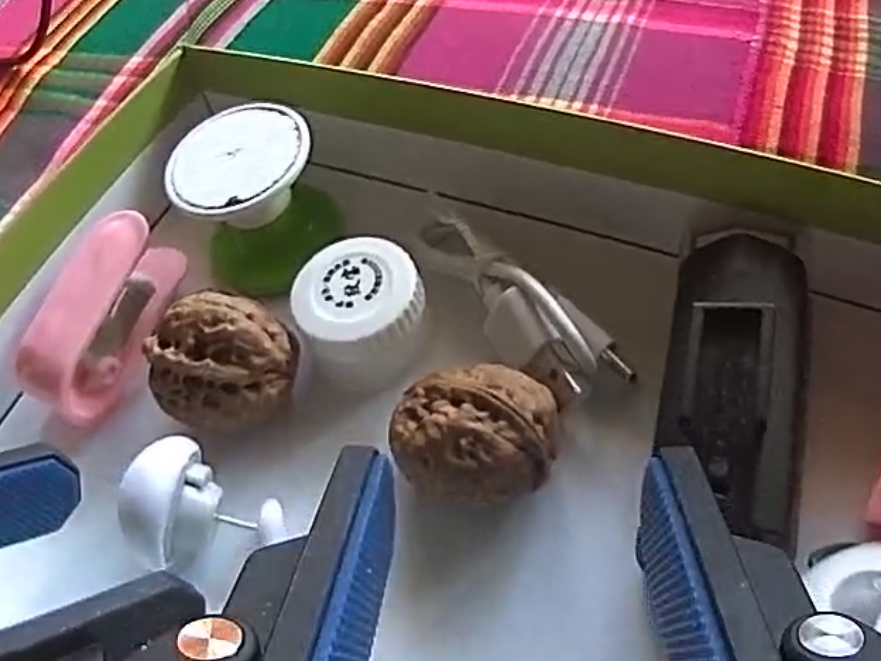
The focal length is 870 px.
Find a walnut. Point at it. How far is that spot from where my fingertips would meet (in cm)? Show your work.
Where the fingertips would meet: pixel (515, 494), depth ≈ 12.9 cm
Walnut: pixel (472, 438), depth ≈ 14.2 cm
Forward = object depth − fingertip depth = 14.2 − 12.9 = 1.3 cm
Right of the fingertips ≈ -0.7 cm
Down from the fingertips ≈ -0.6 cm
Distance = √(forward² + right² + down²) = √(1.3² + (-0.7)² + (-0.6)²) = 1.6 cm
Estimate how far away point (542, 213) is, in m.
0.198
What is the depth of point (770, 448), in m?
0.137
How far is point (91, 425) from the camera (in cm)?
18.0
